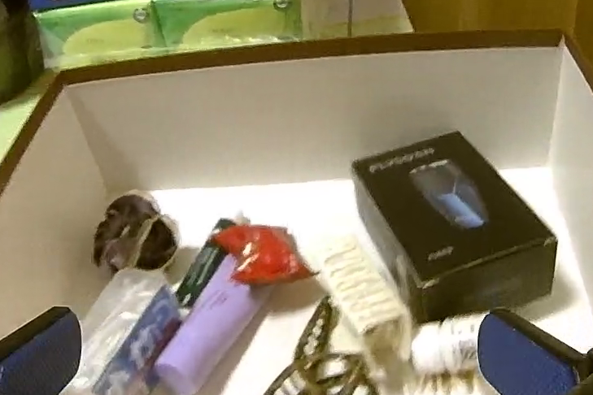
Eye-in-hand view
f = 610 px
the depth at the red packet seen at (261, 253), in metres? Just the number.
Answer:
0.354
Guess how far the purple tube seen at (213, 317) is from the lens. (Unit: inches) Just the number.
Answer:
13.4
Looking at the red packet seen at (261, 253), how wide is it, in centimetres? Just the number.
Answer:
4.0
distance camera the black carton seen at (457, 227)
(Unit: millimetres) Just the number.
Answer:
313
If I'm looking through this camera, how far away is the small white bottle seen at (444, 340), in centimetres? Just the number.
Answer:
27.5
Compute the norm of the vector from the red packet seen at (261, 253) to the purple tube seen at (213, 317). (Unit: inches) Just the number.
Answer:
1.8
